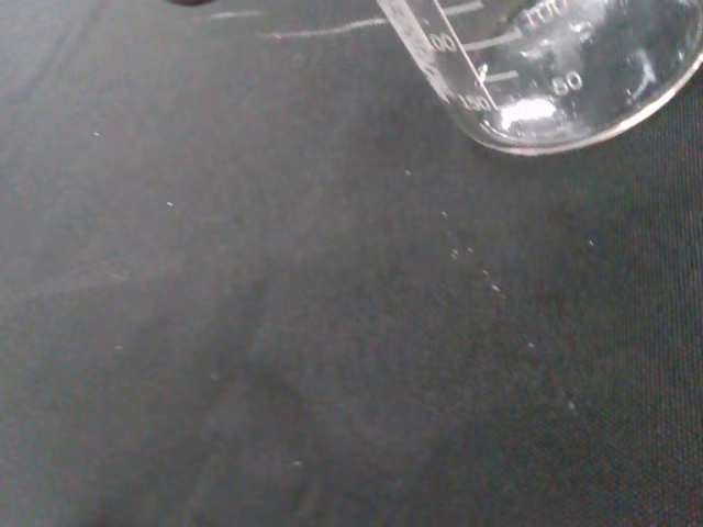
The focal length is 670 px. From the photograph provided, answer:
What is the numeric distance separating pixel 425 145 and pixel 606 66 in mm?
54

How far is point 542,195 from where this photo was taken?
0.15 meters

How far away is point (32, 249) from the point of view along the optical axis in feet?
0.92

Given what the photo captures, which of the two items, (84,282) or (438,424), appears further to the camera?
(84,282)

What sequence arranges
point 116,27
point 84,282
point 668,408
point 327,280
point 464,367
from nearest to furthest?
point 668,408, point 464,367, point 327,280, point 84,282, point 116,27

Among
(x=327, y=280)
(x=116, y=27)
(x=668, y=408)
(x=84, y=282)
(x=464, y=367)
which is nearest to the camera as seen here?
(x=668, y=408)

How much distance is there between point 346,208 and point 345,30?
0.08 metres

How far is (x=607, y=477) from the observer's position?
0.11 meters

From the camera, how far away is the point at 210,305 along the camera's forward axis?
0.20 metres

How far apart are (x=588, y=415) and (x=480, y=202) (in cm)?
5.8

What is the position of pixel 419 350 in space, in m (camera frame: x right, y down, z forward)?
(0.014, 0.019, 0.147)

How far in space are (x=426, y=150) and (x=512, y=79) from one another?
40 millimetres

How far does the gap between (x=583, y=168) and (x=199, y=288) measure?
11.5 cm

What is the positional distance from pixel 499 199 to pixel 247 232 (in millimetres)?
82

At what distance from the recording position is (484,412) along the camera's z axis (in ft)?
0.43

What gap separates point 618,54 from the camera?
137 mm

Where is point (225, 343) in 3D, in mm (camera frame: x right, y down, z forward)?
(-35, 22, 183)

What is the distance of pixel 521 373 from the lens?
0.13 m

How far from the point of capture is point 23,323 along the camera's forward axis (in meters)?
0.25

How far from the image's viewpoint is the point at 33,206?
0.30 metres

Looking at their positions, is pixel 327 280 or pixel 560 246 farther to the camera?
pixel 327 280

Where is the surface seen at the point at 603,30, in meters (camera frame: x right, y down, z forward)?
(0.050, -0.047, 0.135)

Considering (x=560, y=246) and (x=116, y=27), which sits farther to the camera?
(x=116, y=27)
